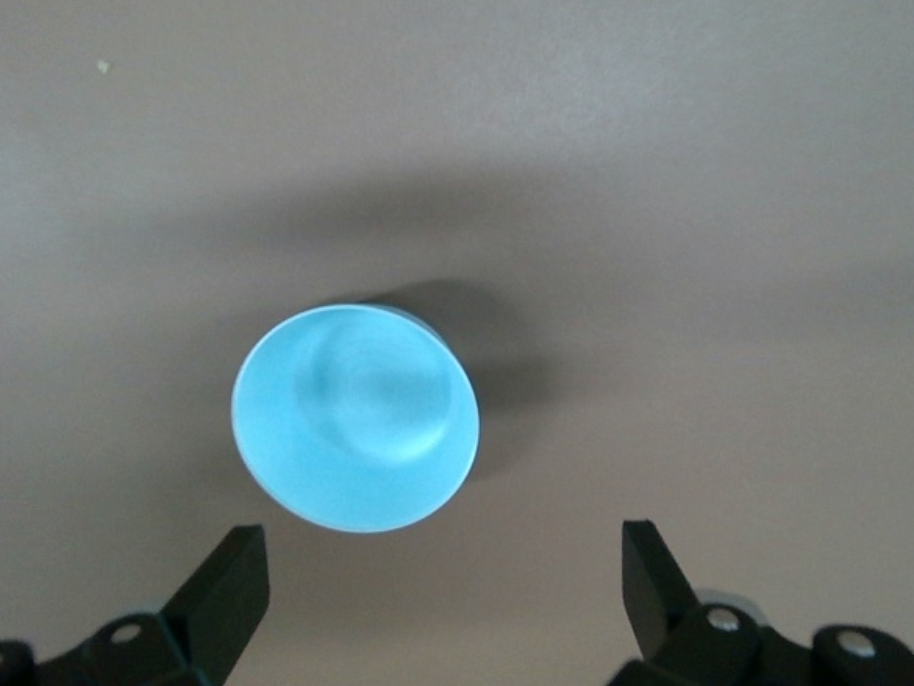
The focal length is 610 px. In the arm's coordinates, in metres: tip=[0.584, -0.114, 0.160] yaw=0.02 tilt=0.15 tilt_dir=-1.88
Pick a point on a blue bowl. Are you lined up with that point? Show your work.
Blue bowl: pixel (357, 419)
Spot straight below the gripper: (477, 345)
Error right in the image ≈ -0.068 m
Error up in the image ≈ -0.044 m
Image right, in the arm's axes = (cos(yaw), sin(yaw)) = (cos(0.02), sin(0.02)) = (1.000, 0.020)
Image up, in the arm's axes = (-sin(yaw), cos(yaw)) = (-0.020, 1.000)
Move = error right × image right + error up × image up = -0.068 × (1.000, 0.020) + (-0.044) × (-0.020, 1.000) = (-0.067, -0.045) m
New position = tip + move = (0.584, -0.114) + (-0.067, -0.045) = (0.517, -0.159) m
Distance to move = √((-0.067)² + (-0.045)²) = 0.081 m
Lined up (within 0.02 m)? 0.081 ≥ 0.02, so no
